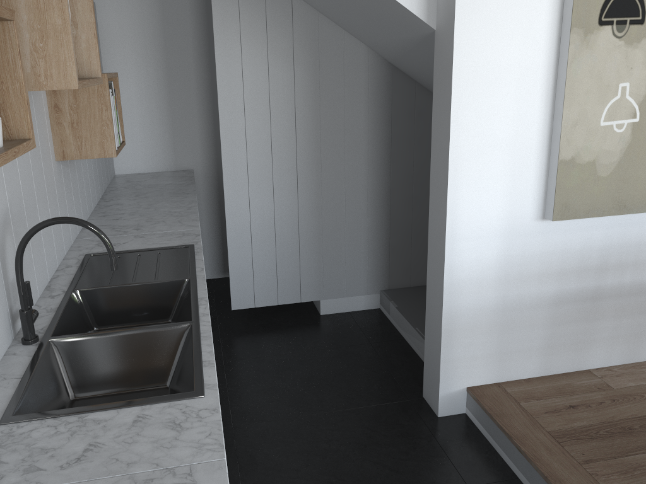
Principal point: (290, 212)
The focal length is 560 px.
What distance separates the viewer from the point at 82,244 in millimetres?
2492

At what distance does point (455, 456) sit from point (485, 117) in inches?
56.4

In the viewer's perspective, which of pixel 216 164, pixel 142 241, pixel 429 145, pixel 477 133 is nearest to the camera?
pixel 477 133

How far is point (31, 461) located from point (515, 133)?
2077 millimetres

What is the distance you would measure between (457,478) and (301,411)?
776mm

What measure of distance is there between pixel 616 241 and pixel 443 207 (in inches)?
34.5

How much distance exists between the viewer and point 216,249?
439 cm

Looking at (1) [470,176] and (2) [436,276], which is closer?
(1) [470,176]

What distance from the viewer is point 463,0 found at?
215 cm

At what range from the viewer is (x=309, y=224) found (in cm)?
355

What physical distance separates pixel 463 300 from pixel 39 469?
74.6 inches

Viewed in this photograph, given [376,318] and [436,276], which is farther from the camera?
[376,318]

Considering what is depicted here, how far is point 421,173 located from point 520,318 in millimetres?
1292

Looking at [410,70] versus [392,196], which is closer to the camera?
[410,70]

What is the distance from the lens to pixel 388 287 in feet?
12.4

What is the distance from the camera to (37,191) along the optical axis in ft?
6.56

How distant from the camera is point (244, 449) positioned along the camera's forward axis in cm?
246

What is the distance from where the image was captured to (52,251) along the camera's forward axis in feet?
7.01

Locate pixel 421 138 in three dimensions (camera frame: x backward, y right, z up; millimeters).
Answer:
(-3550, 832, 471)

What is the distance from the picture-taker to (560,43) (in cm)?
227

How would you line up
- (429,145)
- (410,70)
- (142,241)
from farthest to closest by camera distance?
1. (429,145)
2. (410,70)
3. (142,241)

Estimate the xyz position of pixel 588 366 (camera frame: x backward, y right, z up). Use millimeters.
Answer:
(-2723, 1459, -755)

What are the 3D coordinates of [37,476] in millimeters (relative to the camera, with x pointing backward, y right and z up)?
(-1072, -486, -508)
